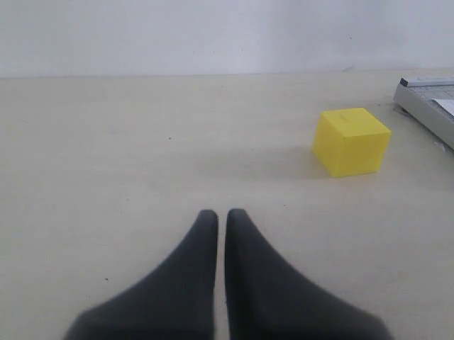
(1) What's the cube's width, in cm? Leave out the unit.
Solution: 9.0
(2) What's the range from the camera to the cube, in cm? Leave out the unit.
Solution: 39.6
